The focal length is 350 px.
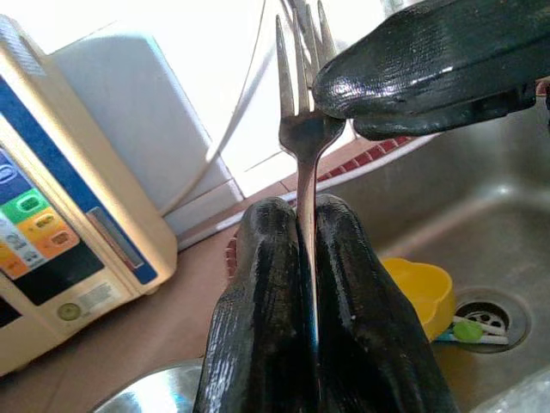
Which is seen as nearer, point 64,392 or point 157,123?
point 64,392

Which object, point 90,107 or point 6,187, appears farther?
point 90,107

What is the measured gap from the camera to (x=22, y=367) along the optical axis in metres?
0.335

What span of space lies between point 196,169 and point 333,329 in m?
0.439

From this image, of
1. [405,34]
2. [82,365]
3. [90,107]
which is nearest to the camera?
[405,34]

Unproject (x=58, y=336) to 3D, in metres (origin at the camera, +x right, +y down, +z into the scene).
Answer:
(-0.208, 0.123, 0.324)

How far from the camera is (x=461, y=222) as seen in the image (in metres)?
0.478

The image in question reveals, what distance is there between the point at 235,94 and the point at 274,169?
0.116 meters

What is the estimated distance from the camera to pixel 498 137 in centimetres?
44.8

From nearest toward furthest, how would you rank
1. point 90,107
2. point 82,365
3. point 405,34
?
1. point 405,34
2. point 82,365
3. point 90,107

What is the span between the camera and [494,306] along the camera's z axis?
374 millimetres

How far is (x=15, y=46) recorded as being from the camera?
0.915ft

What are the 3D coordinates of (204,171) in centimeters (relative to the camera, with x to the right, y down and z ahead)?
(-10.3, -4.7, 47.9)

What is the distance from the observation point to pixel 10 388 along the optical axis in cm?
33.2

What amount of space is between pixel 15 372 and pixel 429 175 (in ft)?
1.713

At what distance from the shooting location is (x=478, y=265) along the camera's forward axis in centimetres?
42.1

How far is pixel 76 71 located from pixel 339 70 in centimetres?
42.8

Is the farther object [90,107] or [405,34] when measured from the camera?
[90,107]

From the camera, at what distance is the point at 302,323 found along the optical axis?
6.1cm

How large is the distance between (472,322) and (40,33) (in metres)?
0.581

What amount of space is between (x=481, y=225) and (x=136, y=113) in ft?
1.566

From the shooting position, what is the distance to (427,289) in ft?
1.216

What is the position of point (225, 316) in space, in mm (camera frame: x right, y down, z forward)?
(-9, 19, 60)
